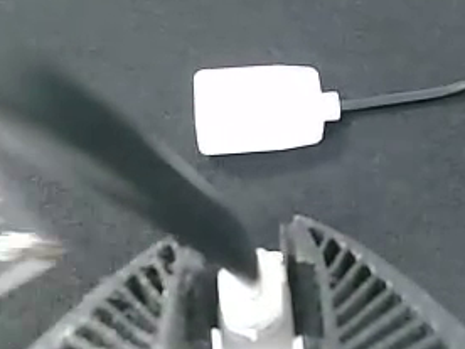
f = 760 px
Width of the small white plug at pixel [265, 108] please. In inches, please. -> about 1.3 inches
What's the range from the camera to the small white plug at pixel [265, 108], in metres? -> about 0.285 metres
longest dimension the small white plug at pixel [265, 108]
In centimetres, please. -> about 5.5 centimetres
